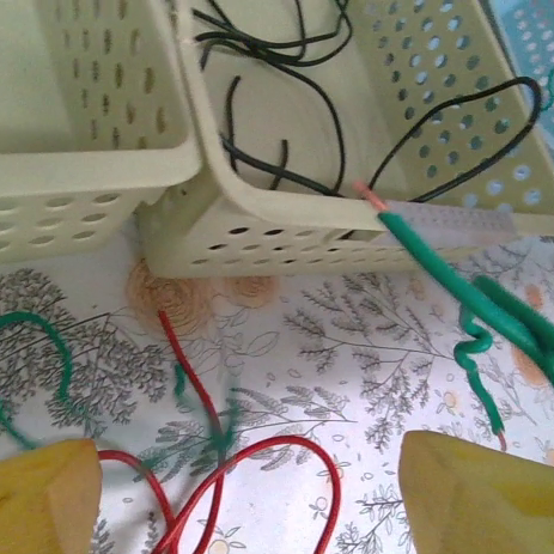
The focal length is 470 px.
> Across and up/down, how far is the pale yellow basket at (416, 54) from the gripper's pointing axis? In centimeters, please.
It's 11.4cm right and 7.7cm up in the gripper's frame.
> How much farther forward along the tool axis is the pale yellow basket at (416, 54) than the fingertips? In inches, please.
Around 10.8in to go.
